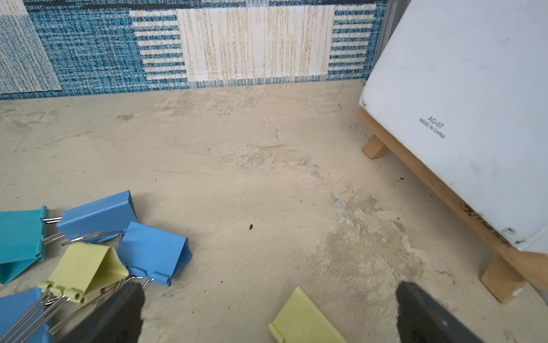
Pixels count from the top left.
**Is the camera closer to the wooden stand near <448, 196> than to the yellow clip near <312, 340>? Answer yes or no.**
no

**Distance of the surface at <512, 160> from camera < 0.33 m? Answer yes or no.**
yes

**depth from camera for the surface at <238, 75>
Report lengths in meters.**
It's about 0.461 m away.

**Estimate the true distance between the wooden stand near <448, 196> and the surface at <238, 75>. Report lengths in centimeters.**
That's roughly 36.4 cm.

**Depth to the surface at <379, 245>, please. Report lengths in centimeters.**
Close to 24.0 cm.

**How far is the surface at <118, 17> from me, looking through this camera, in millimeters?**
About 377 mm.

